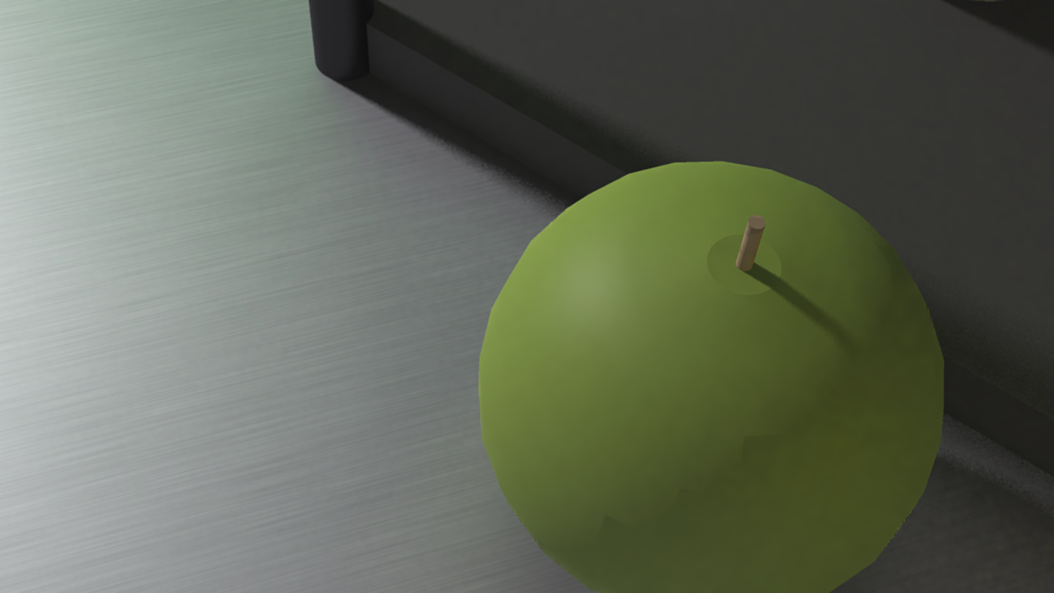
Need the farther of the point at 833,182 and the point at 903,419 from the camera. The point at 833,182.
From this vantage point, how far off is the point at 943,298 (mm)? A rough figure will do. 271 millimeters.
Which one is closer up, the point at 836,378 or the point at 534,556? The point at 836,378.
